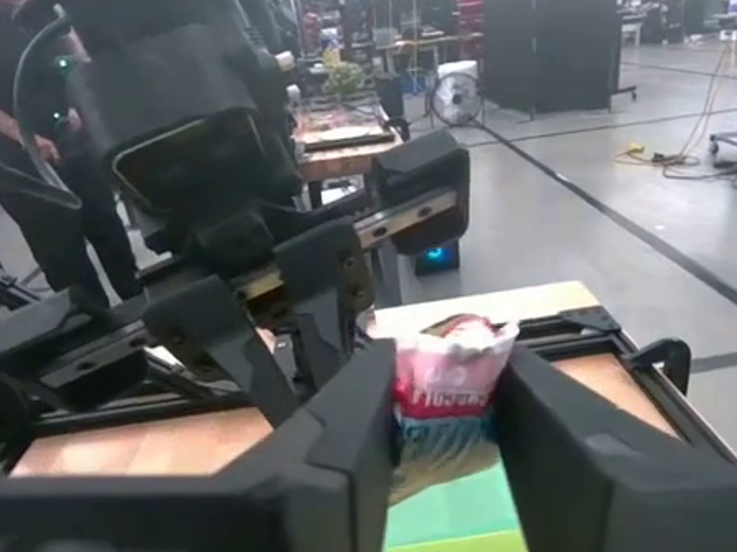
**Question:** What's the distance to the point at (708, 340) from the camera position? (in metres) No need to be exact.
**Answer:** It's roughly 2.03 metres from the lens.

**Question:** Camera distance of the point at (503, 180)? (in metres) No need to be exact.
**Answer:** It's about 4.25 metres away.

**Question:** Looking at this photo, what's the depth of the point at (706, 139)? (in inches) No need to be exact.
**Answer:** It's 170 inches away.

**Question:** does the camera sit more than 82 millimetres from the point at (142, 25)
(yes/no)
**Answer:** yes

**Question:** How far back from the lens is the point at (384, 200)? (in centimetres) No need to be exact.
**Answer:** I'd say 22 centimetres.

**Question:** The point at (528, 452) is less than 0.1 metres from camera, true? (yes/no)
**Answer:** yes

